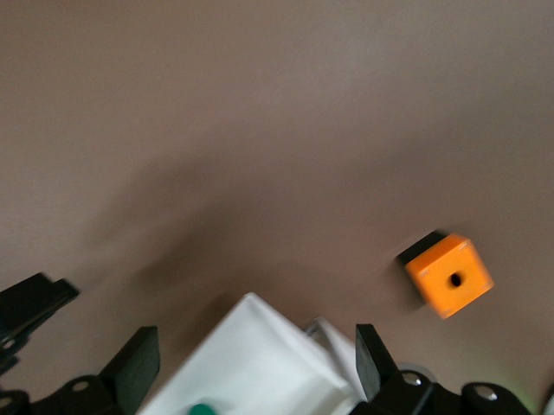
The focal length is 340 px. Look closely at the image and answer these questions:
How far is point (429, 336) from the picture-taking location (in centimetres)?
50.0

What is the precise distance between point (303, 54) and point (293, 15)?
0.046 m

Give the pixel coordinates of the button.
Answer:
(201, 409)

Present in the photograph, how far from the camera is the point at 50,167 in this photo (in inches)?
15.79

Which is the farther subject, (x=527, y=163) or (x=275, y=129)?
(x=527, y=163)

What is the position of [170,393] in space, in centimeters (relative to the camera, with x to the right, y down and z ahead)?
(-12.5, 21.2, 38.1)

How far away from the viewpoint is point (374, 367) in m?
0.116

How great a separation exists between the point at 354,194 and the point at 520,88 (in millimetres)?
268

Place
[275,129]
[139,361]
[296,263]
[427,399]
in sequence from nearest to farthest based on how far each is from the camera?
[427,399] < [139,361] < [275,129] < [296,263]

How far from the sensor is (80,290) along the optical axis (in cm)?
43.0

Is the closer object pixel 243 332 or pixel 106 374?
pixel 106 374

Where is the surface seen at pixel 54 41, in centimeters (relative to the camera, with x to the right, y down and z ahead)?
(-25.6, -19.2, 37.9)

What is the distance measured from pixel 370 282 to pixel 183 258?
0.261 meters

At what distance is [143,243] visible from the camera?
1.409 feet

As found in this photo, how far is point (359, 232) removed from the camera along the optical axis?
46.0cm

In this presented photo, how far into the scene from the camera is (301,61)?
0.413 meters

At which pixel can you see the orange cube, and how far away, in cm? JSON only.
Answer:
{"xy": [448, 275], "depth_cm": 41.5}

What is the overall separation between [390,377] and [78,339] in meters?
0.466

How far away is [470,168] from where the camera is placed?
1.515 feet
